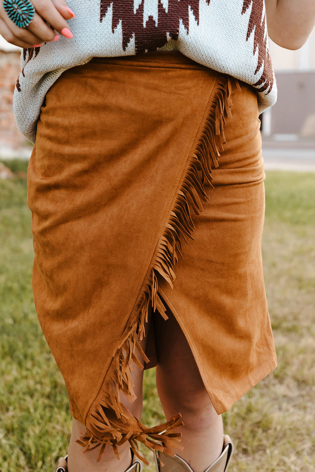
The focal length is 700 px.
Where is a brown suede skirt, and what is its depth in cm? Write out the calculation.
Pixel: (141, 228)
Endpoints: (146, 55), (150, 446)
Span in pixels = √((150 - 146)² + (446 - 55)²) = 391 px
Real span ≈ 59.0 cm
Depth = focal length · real span / span in pixels = 700 · 59.0 / 391 = 105.6 cm
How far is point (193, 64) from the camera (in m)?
1.015
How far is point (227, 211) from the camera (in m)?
1.082
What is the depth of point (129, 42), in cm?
97.6
